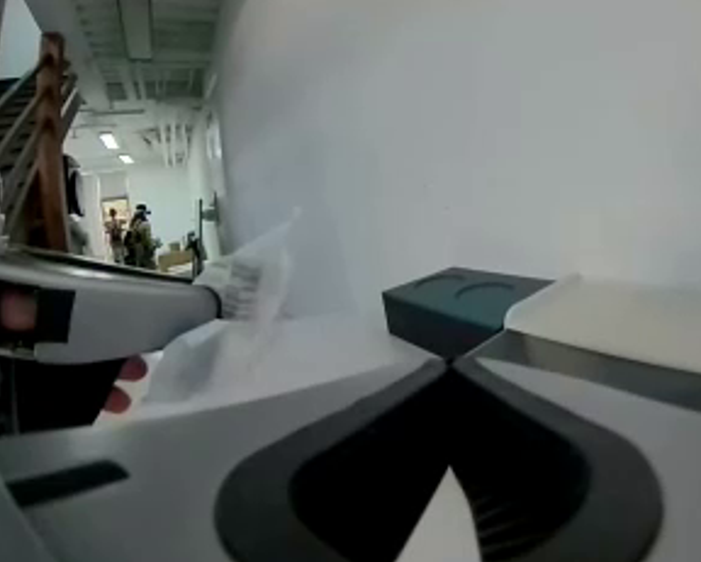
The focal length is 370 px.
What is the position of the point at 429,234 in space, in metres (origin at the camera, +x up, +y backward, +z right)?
(0.083, -0.675, 0.145)

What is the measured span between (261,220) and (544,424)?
1.945 meters

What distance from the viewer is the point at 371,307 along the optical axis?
988 millimetres

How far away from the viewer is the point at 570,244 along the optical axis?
0.410 metres

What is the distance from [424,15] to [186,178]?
4.817 m

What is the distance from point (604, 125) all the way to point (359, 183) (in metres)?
0.626

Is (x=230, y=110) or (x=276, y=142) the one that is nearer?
(x=276, y=142)

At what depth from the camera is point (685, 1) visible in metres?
0.186

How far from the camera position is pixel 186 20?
2.670 metres

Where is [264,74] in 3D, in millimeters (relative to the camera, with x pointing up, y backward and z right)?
(875, -1474, -421)

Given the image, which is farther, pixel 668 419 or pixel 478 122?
pixel 478 122

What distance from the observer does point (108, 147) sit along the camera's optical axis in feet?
14.707

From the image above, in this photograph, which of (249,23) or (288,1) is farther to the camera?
(249,23)

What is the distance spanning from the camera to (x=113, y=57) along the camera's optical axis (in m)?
2.992

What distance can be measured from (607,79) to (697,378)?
317mm

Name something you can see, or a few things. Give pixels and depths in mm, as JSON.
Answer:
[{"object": "open grey box", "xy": [651, 341], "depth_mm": 250}, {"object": "dark teal tray", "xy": [468, 305], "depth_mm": 453}, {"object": "packet", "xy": [239, 266], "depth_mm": 177}]

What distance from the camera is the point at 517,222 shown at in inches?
18.92

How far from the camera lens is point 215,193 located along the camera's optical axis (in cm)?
343.4
